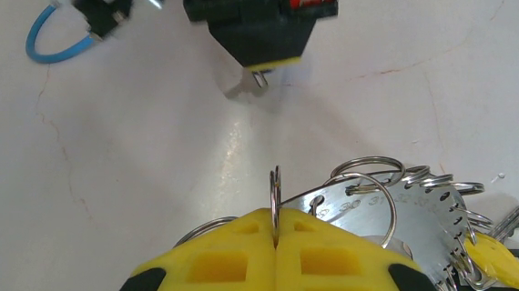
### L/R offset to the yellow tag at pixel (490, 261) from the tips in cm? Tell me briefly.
10.0 centimeters to the right, approximately.

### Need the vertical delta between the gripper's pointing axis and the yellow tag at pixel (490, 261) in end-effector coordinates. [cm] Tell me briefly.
A correction of 6.9 centimeters down.

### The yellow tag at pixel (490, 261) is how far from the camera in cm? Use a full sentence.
The camera is 16.5 centimeters from the yellow tag at pixel (490, 261).

